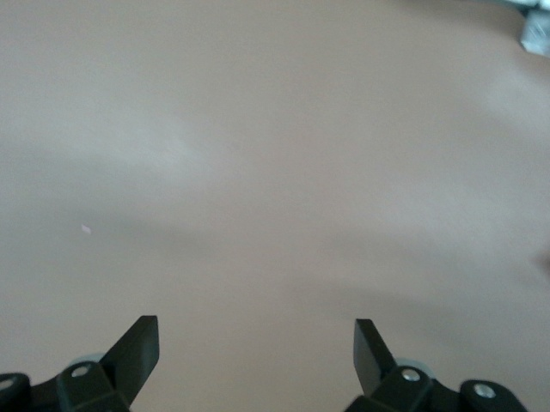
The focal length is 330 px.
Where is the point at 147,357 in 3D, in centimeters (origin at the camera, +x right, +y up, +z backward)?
(-5.4, -6.2, -13.8)

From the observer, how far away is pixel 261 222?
0.43 meters

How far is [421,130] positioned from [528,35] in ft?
0.54

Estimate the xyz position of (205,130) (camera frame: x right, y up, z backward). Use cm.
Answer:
(-9.1, 10.0, -42.2)

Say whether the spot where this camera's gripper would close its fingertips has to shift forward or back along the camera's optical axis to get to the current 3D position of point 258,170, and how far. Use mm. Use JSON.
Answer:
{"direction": "forward", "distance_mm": 258}

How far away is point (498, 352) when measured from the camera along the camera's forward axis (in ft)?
1.40

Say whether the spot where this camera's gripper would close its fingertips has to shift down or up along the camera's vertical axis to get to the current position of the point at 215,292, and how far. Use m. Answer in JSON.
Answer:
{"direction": "down", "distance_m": 0.045}

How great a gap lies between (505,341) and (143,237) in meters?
0.49

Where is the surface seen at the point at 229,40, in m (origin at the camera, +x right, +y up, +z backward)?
(-0.061, 0.212, -0.415)

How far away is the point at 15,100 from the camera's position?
426mm

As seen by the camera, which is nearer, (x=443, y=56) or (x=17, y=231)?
(x=443, y=56)

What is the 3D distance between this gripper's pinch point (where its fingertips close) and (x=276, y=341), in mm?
290

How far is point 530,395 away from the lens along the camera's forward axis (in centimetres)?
42.8

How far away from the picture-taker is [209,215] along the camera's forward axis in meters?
0.43

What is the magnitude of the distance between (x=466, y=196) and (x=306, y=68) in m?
0.26

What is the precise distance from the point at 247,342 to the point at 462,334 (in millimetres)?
278

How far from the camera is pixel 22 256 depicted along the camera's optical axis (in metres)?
0.44

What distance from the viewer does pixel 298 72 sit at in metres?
0.41

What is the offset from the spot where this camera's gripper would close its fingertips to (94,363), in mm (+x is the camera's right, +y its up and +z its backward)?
(-50, 11, 54)

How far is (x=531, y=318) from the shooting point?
42.3 cm

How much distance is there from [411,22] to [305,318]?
39.4 centimetres

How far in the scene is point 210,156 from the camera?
0.42 metres
